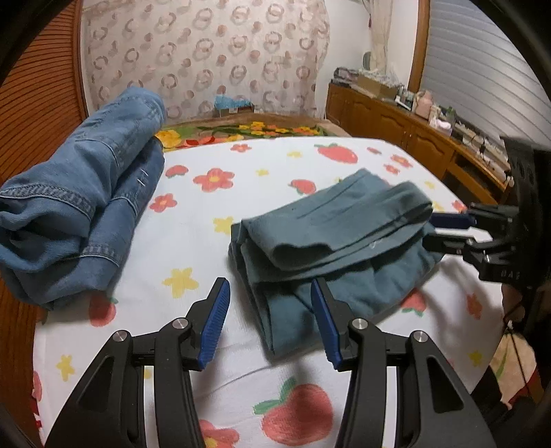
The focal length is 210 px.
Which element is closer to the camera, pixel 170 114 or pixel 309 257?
pixel 309 257

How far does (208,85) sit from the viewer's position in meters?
1.446

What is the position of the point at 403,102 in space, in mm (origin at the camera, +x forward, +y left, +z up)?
(1263, -1095, 1081)

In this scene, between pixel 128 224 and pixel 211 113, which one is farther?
pixel 211 113

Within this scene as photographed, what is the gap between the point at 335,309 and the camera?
85 millimetres

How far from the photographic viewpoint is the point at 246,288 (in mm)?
160

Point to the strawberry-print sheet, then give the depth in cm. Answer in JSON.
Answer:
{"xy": [207, 207], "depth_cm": 22.2}

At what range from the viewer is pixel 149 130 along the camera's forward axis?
20.6 cm

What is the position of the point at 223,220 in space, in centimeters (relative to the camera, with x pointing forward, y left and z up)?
(21.0, 4.6, 1.4)

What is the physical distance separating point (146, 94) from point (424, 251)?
38.7cm

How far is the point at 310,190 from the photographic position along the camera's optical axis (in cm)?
25.9

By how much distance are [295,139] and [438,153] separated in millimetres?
1187

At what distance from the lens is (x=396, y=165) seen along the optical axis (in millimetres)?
344

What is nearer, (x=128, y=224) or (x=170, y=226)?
(x=128, y=224)

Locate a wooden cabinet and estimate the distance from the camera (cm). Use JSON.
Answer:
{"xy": [413, 131], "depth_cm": 107.4}

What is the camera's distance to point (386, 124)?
1.270 m

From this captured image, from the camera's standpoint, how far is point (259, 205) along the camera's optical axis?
229 mm

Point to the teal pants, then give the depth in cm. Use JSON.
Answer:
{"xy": [331, 241], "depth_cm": 15.1}

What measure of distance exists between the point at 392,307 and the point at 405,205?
0.091 meters

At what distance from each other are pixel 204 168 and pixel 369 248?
23.1 cm
